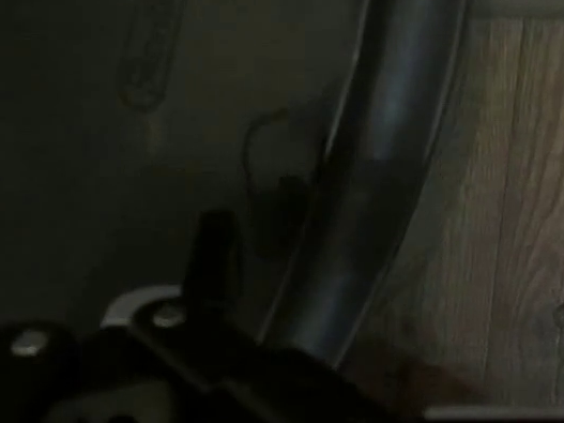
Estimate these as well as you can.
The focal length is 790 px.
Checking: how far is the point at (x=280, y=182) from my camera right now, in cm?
19.9 cm.

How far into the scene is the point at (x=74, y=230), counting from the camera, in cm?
21.4 cm.

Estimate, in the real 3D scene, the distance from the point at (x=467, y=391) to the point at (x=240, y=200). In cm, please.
63.0 cm.

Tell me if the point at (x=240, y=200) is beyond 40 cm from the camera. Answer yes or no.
No.

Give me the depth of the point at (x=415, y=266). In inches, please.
31.2 in.

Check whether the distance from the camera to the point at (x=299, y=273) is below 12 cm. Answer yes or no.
No.

